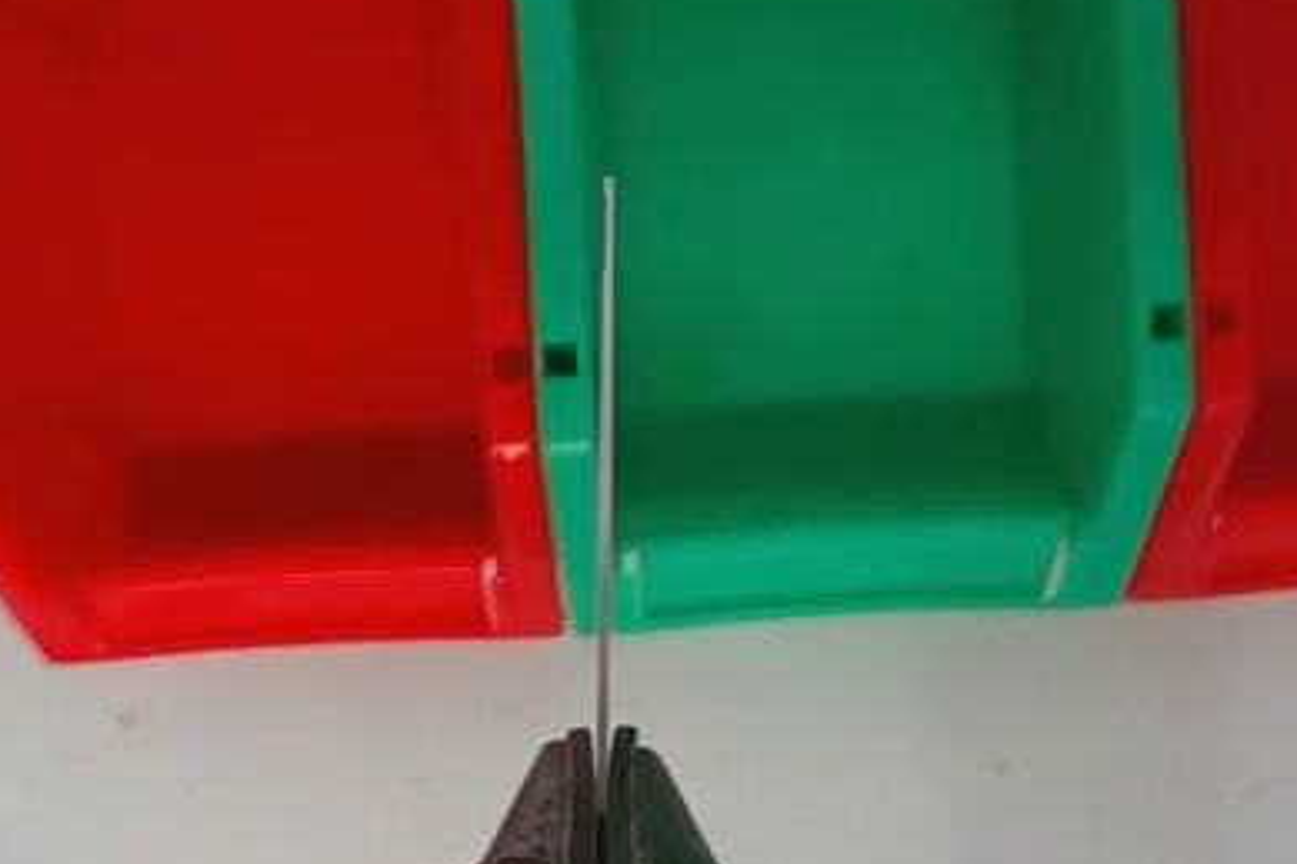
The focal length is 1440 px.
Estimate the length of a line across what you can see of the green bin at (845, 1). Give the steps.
Actual size ≈ 11.9 cm
Edge pixels: (535, 223), (1181, 199)
Size in the image = √((1181 - 535)² + (223 - 199)²) = 646 px
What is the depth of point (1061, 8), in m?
0.298
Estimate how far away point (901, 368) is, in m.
0.343
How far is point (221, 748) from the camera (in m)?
0.359
